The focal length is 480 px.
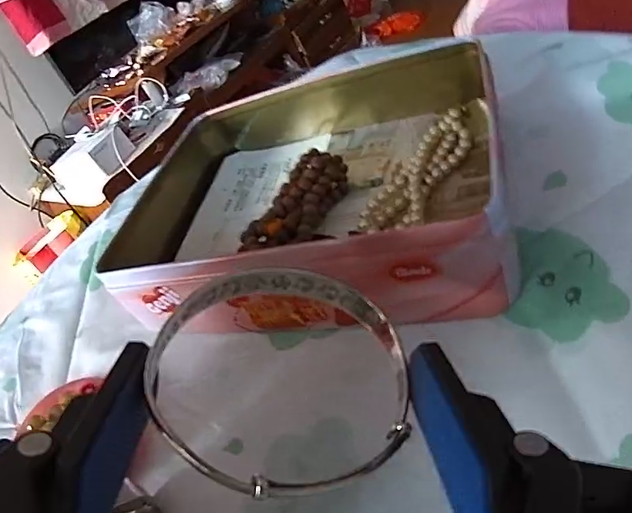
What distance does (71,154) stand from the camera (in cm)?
110.5

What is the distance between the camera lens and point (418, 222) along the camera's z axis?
207 millimetres

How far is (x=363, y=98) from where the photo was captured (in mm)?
280

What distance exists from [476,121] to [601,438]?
18.5 centimetres

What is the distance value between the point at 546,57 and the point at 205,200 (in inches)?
9.51

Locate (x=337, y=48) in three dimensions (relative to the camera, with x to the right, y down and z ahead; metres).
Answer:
(0.105, -0.882, 1.874)

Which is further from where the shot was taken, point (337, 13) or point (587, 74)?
point (337, 13)

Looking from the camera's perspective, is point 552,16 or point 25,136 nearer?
point 552,16

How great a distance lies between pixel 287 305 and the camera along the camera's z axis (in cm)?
19.3

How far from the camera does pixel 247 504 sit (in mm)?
152

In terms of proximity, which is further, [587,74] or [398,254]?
[587,74]

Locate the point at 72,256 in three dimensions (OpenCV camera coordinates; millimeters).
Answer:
(-195, 2, 344)

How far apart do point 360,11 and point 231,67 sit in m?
1.261

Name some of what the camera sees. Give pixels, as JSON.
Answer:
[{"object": "pearl strand", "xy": [423, 174]}, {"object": "silver bangle", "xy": [277, 382]}]

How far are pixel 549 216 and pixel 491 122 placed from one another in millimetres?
49

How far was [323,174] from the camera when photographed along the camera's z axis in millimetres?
248

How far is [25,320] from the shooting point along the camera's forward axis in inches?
11.99

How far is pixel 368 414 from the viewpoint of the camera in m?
0.161
